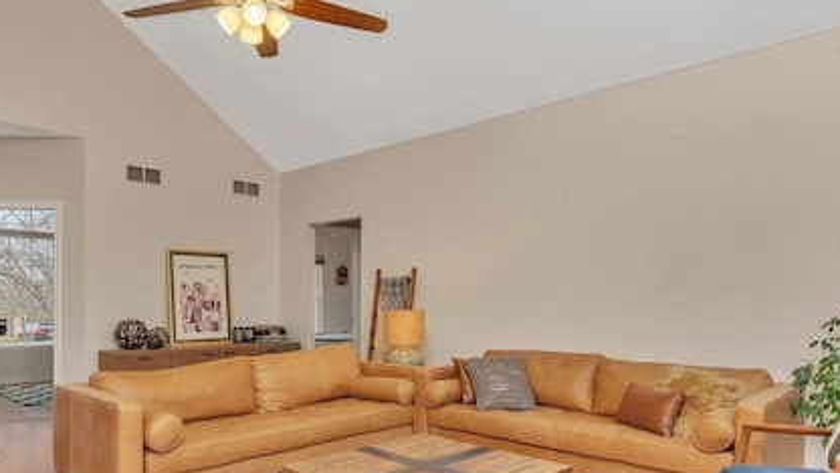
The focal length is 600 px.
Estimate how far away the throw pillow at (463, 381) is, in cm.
435.7
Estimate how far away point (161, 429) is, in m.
3.074
